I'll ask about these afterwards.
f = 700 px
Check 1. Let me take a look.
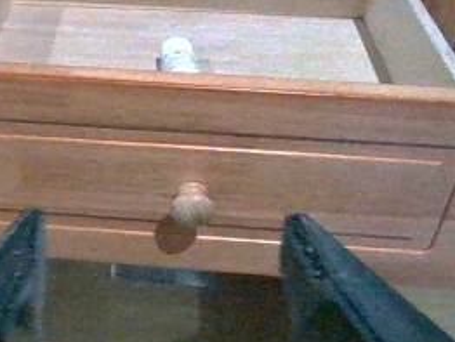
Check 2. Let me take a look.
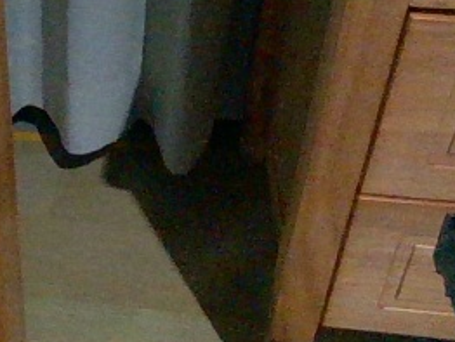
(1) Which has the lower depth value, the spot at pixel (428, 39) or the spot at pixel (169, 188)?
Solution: the spot at pixel (428, 39)
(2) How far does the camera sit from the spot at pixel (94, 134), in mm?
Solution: 899mm
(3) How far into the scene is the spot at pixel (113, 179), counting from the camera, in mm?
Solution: 901mm
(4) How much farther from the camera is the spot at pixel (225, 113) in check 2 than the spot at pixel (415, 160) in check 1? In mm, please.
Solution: 569mm
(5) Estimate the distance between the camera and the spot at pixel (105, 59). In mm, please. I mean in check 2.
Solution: 829mm
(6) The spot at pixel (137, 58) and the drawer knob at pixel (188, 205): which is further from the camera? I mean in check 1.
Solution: the spot at pixel (137, 58)
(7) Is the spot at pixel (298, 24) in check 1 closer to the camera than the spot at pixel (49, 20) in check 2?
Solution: yes
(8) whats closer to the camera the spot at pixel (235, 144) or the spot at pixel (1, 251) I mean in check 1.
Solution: the spot at pixel (1, 251)
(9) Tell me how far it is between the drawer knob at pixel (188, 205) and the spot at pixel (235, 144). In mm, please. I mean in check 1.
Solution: 42mm
